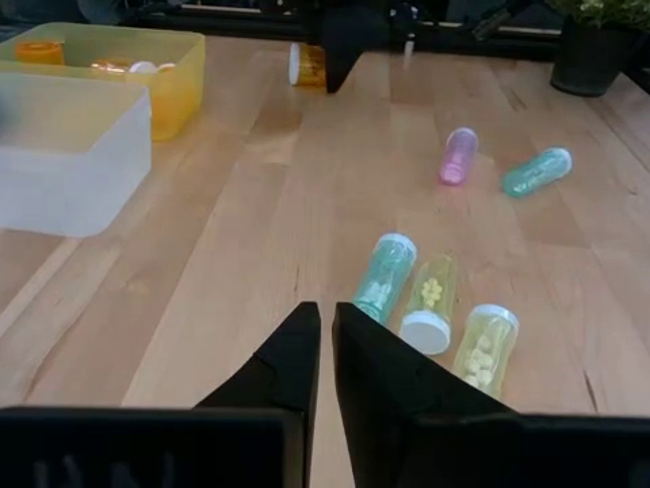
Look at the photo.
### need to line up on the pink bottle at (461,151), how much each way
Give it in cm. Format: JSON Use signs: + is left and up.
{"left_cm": -14.6, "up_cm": 0.3}

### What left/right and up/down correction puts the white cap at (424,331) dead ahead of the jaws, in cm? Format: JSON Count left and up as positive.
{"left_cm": -6.6, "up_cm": -7.0}

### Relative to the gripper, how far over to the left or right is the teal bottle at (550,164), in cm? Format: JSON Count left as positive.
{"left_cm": -21.6}

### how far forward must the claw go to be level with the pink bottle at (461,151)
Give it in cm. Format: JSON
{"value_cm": 30.1}

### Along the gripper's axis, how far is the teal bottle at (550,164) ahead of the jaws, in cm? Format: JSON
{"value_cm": 28.0}

